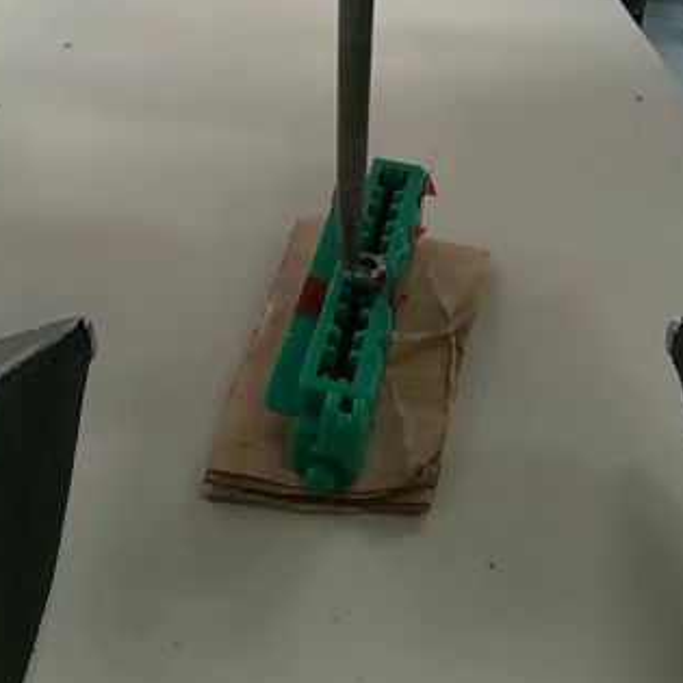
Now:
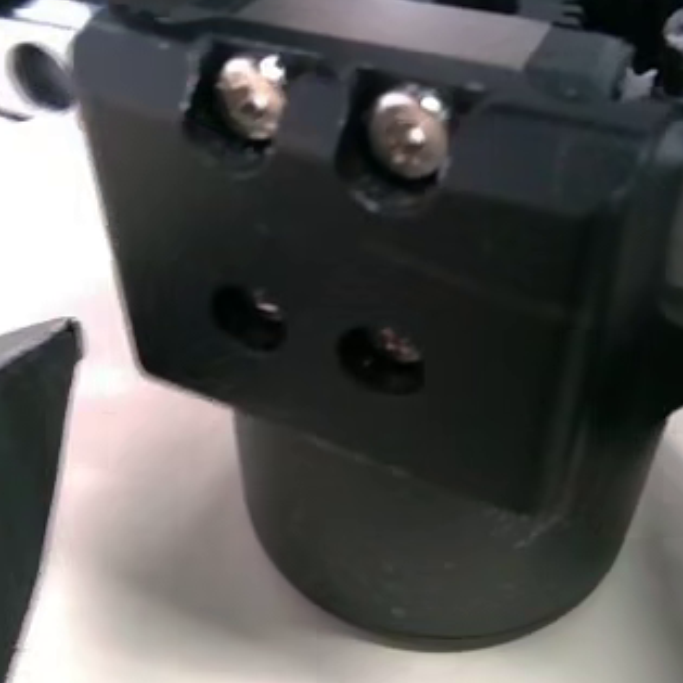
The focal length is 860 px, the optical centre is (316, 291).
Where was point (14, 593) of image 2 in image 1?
on the gripper
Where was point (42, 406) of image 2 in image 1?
on the gripper
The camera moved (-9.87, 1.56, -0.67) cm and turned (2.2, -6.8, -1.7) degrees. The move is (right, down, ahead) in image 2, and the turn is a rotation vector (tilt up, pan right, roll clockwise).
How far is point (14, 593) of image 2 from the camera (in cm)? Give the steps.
Match in image 1: it moves with the camera, so can't triangulate
Depth by eye ≈ 7.6 cm
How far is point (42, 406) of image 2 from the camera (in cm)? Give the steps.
Match in image 1: it moves with the camera, so can't triangulate
Depth by eye ≈ 8.5 cm
